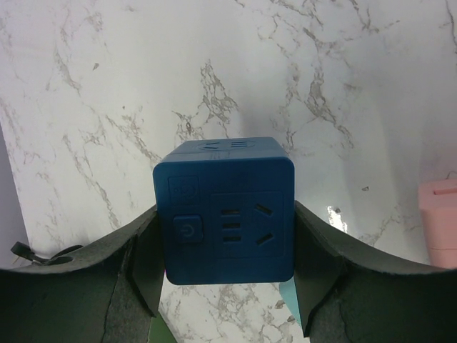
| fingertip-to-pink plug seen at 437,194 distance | 0.096m. |
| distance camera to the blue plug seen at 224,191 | 0.113m. |
